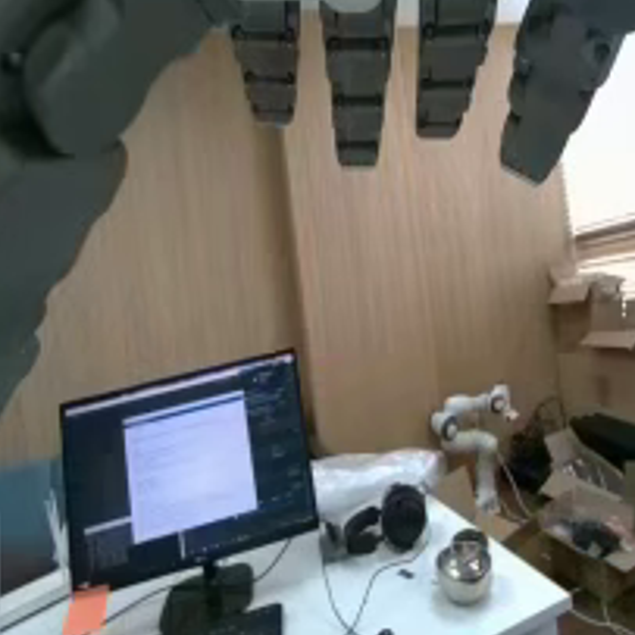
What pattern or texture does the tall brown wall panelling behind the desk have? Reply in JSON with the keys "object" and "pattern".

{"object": "wall panelling", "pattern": "vertical wood grain"}

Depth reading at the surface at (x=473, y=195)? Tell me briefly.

Around 308.9 centimetres.

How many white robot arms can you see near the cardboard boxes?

One

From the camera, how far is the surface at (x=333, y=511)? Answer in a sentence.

Its depth is about 110.2 centimetres.

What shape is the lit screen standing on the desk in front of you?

Rectangular

